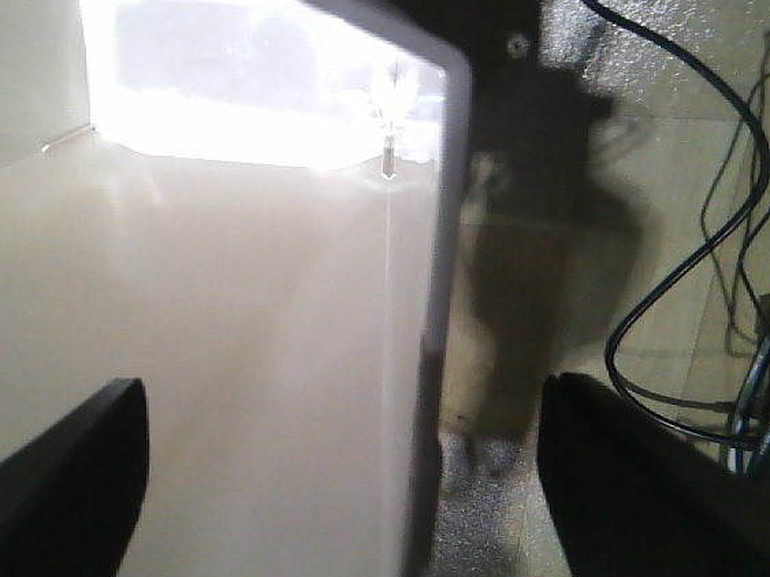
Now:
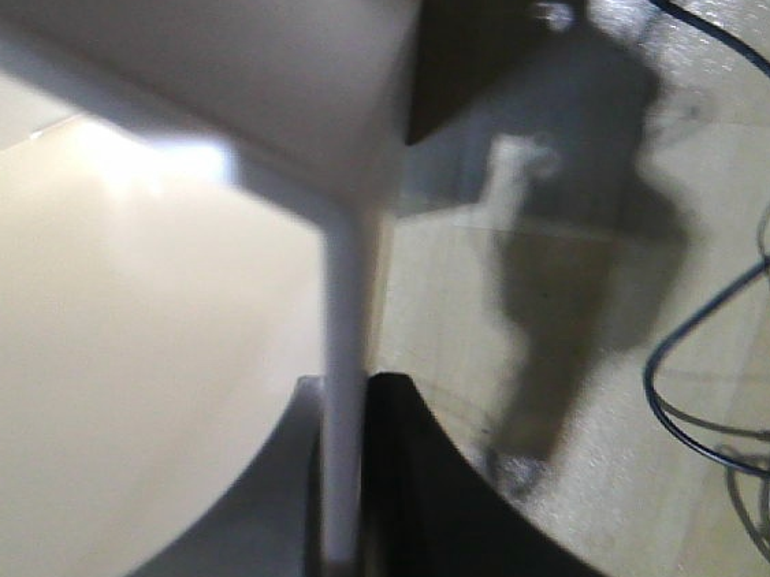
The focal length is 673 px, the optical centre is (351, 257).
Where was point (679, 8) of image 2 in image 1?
[620, 17]
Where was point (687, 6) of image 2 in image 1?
[627, 15]
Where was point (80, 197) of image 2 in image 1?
[77, 207]
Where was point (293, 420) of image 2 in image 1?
on the gripper
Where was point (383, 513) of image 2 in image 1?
on the gripper
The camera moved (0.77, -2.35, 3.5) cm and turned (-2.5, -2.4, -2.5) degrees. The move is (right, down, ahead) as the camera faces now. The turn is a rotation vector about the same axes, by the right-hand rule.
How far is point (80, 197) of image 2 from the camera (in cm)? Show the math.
Same point in image 1: (77, 207)
Lens distortion: small
Corrected for the turn = (77, 207) rotated by (2.5, 2.4, 2.5) degrees = (111, 167)
Shift in x = 111 − 80 = 31 px
Pixels from centre = 111 − 351 = -240 px
Depth = (focal length × move right − pixels from centre × move ahead) ÷ shift = (673 × 0.77 − (-240) × 3.5) ÷ 31 = (518.21 − (-840)) ÷ 31 = 1358.21 ÷ 31 = 43.8 cm
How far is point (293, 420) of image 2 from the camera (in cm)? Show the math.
Same point in image 1: it moves with the camera, so can't triangulate
Depth by eye ≈ 9.8 cm
